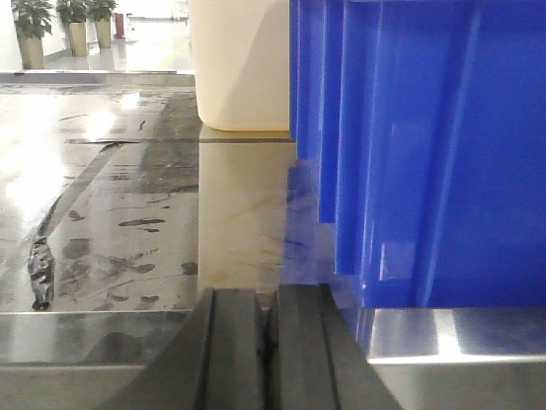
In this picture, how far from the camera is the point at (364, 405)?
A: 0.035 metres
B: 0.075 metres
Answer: B
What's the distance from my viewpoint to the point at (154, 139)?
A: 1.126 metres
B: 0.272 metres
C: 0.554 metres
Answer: C
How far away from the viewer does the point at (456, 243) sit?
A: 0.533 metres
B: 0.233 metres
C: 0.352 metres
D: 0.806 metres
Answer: B
